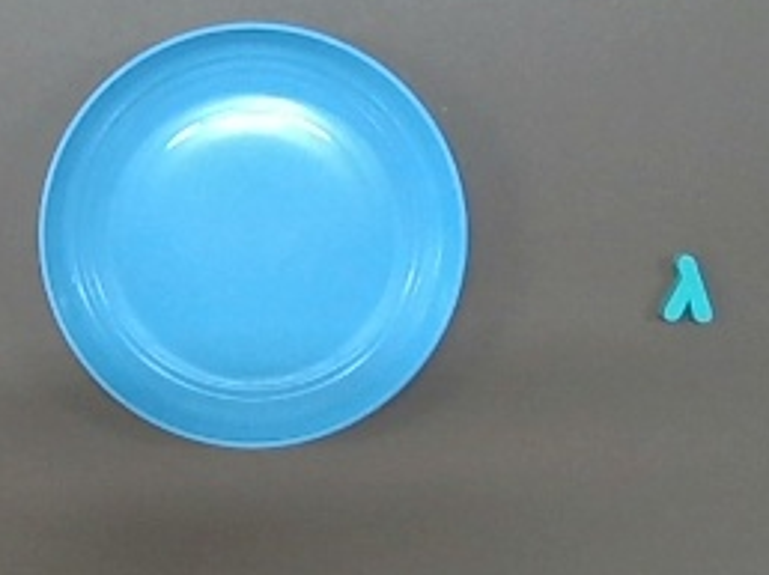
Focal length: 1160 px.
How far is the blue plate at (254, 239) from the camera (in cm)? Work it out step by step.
Actual span ≈ 20.0 cm
Edge pixels: (37, 236), (469, 236)
Span in pixels = 469 − 37 = 432 px
Distance from the camera = focal length × actual span / span in pixels = 1160 × 20.0 / 432 = 53.7 cm
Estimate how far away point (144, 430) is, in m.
0.57
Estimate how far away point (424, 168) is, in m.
0.54
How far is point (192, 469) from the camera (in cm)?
57.4
